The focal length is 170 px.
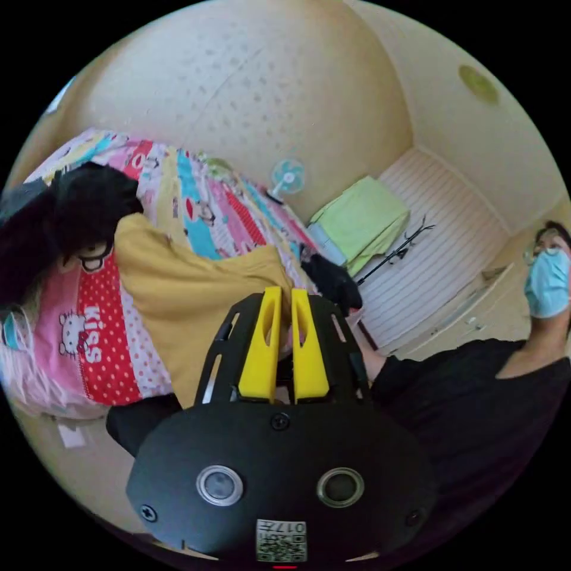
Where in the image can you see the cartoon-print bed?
[88,320]

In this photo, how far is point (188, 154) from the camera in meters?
0.90

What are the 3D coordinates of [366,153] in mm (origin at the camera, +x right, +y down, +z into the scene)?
(1023, -1790, 1625)

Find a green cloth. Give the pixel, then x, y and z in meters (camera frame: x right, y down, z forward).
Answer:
(363, 220), at (0.976, -0.910, 1.950)

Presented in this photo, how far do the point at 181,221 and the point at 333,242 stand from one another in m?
1.94

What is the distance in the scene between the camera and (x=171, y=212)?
50.3 centimetres

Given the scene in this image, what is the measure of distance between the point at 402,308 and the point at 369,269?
75.1 cm

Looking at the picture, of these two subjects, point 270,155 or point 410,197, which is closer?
point 270,155

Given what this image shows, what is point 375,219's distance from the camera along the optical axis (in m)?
1.88

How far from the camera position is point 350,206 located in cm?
203.7

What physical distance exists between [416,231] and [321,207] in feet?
4.51

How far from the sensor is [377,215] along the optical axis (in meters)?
1.86

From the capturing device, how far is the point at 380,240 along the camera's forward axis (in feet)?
6.23

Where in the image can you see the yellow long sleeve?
(197, 291)

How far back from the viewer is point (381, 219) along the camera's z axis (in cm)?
184.6

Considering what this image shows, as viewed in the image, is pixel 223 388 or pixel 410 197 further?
pixel 410 197

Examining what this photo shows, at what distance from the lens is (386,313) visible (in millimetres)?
2198

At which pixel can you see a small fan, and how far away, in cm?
(288, 176), 136.3 cm

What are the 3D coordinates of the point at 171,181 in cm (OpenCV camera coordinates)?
(-57.6, -53.2, 59.8)

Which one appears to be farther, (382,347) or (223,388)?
(382,347)

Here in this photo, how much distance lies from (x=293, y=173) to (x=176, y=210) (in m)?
1.22
